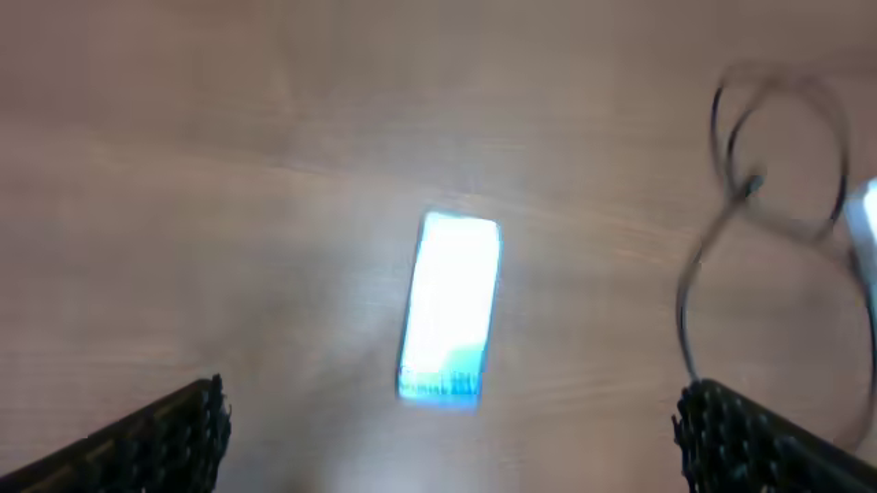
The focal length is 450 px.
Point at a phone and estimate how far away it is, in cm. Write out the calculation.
Pixel: (461, 238)
Endpoints: (435, 404), (463, 216)
Apparent size = √((463 - 435)² + (404 - 216)²) = 190 px
Real size ≈ 17.2 cm
Depth = focal length × real size / apparent size = 450 × 17.2 / 190 = 40.7 cm
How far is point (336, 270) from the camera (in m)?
0.388
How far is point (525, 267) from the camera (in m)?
0.426
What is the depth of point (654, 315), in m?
0.451
